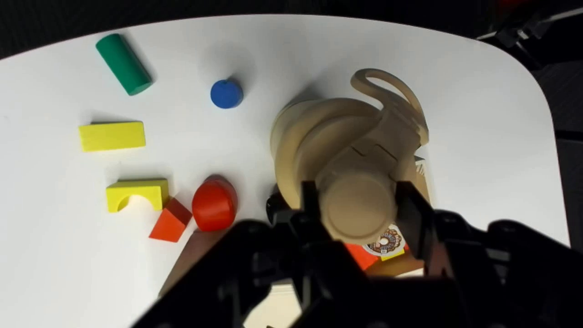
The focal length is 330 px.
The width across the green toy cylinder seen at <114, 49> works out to 3 centimetres.
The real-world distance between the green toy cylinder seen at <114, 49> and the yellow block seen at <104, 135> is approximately 10 centimetres.
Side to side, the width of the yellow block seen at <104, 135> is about 3 centimetres.
